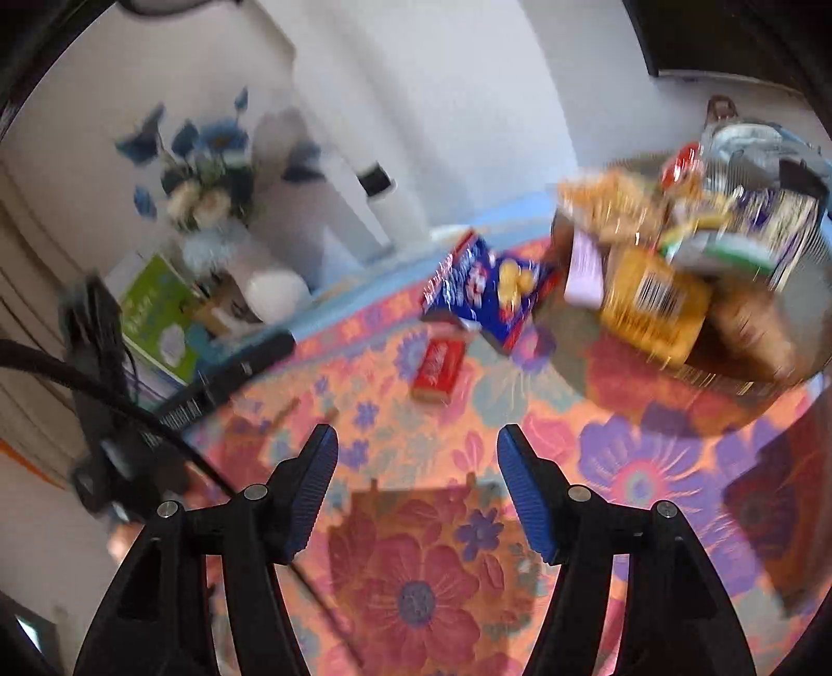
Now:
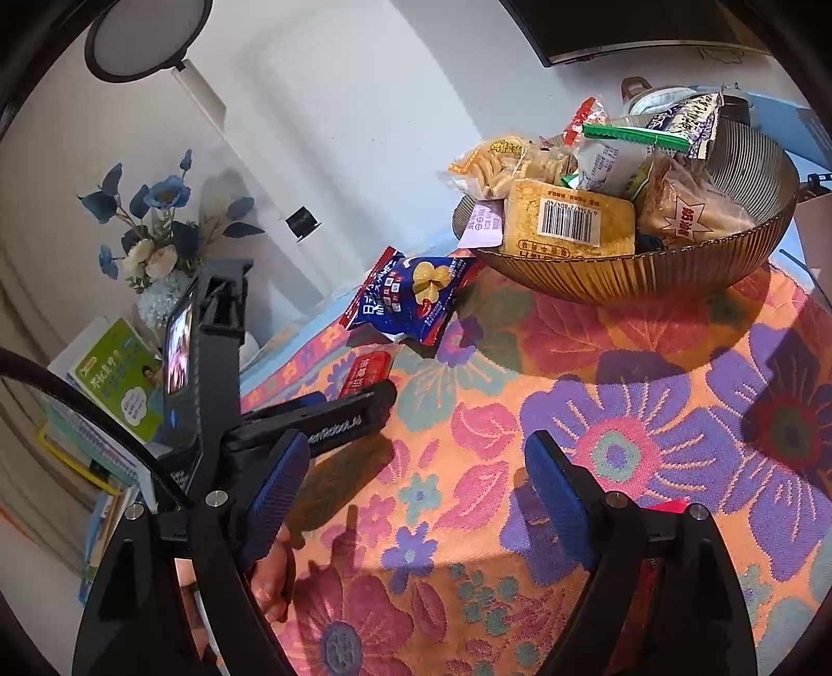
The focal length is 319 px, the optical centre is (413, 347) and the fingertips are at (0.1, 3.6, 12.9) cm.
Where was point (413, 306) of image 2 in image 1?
[496, 307]
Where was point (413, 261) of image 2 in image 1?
[500, 259]
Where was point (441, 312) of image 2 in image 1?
[521, 318]
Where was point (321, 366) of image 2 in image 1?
[390, 334]
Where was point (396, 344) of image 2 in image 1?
[471, 331]
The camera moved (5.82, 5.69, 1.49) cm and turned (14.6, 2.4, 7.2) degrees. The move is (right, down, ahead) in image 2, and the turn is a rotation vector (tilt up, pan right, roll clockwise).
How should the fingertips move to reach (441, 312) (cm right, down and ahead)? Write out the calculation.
Same point in image 1: (521, 318)
Lens distortion: small
Corrected for the turn = (521, 318) rotated by (-14.6, -2.4, -7.2) degrees = (507, 387)
Parallax in y = 387 - 312 = 75 px
Pixels from centre = 387 - 347 = 40 px
Depth = (focal length * move down - pixels from centre * move ahead) / parallax = (319 * 5.69 - 40 * 1.49) / 75 = (1815.11 - 59.6) / 75 = 1755.51 / 75 = 23.4 cm
Right of the camera = (x - centre x) * depth / focal length = (441 - 413) * 23.4 / 319 = 2.1 cm
Down from the camera = (y - centre y) * depth / focal length = (312 - 347) * 23.4 / 319 = -2.6 cm
From the fingertips = (right, down, depth) - fingertips = (2.1, -2.6, 23.4) - (0.1, 3.6, 12.9) = (2.0, -6.2, 10.5) cm
Would closing now pinch that exact spot? no
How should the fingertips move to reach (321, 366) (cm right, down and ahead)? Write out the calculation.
Same point in image 1: (390, 334)
Lens distortion: small
Corrected for the turn = (390, 334) rotated by (-14.6, -2.4, -7.2) degrees = (380, 420)
Parallax in x = 380 - 321 = 59 px
Pixels from centre = 380 - 413 = -33 px
Depth = (focal length * move right - pixels from centre * move ahead) / parallax = (319 * 5.82 - (-33) * 1.49) / 59 = (1856.58 - (-49.17)) / 59 = 1905.75 / 59 = 32.3 cm
Right of the camera ~ -9.6 cm
Down from the camera ~ 2.0 cm
From the fingertips = (right, down, depth) - fingertips = (-9.6, 2.0, 32.3) - (0.1, 3.6, 12.9) = (-9.7, -1.6, 19.4) cm
Would closing now pinch that exact spot? no
